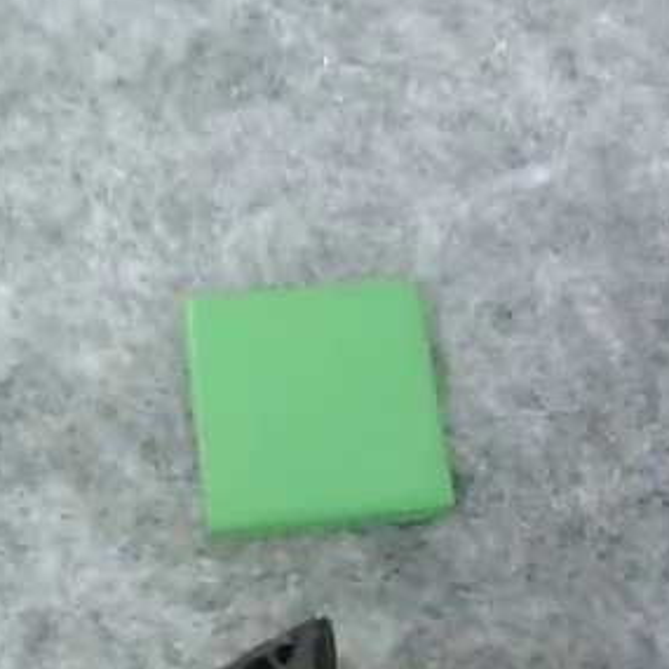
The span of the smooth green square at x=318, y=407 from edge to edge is 4 cm.
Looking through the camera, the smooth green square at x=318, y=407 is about 16 cm away.
